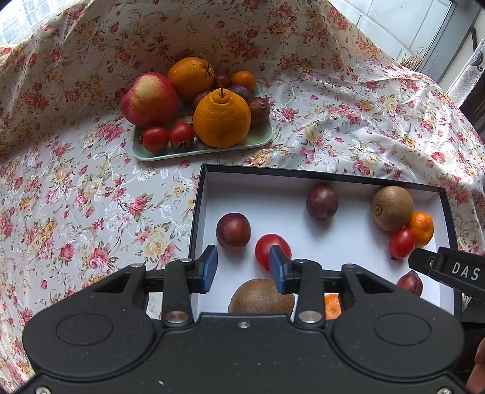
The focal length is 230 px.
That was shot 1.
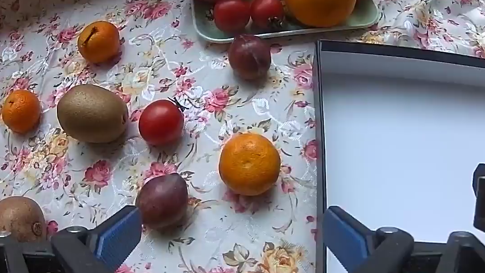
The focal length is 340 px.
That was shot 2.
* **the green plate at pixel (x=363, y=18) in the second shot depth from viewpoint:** 310 millimetres
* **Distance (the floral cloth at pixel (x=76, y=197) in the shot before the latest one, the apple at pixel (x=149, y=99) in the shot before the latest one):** 161 millimetres
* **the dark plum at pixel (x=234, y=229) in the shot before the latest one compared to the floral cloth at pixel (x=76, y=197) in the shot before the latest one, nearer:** the dark plum
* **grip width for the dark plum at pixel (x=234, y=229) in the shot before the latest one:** 32 millimetres
